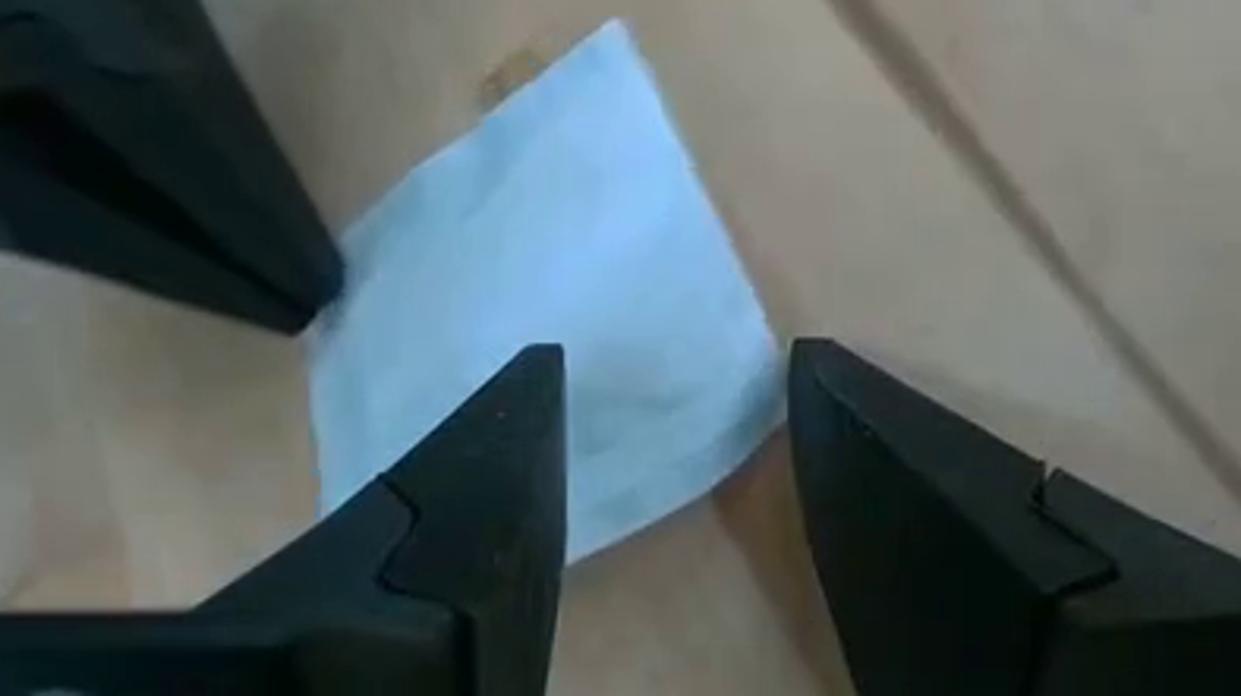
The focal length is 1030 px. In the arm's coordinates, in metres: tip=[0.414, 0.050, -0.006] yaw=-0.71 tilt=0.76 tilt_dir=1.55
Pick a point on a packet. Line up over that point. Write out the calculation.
Packet: at (659, 404)
Where the gripper would land: (711, 402)
Gap right in the picture ~ -0.006 m
Gap up in the picture ~ 0.000 m
Picture right, in the arm's axes = (cos(yaw), sin(yaw)) = (cos(-0.71), sin(-0.71)) = (0.758, -0.652)
Picture up, in the arm's axes = (-sin(yaw), cos(yaw)) = (0.652, 0.758)
Move = gap right * picture right + gap up * picture up = -0.006 * (0.758, -0.652) + 0.000 * (0.652, 0.758) = (-0.005, 0.004) m
Goal = tip + move = (0.414, 0.050) + (-0.005, 0.004) = (0.409, 0.054) m
Distance to move = sqrt((-0.005)**2 + 0.004**2) = 0.006 m
Already lined up (within 0.02 m)? 0.006 < 0.02, so yes
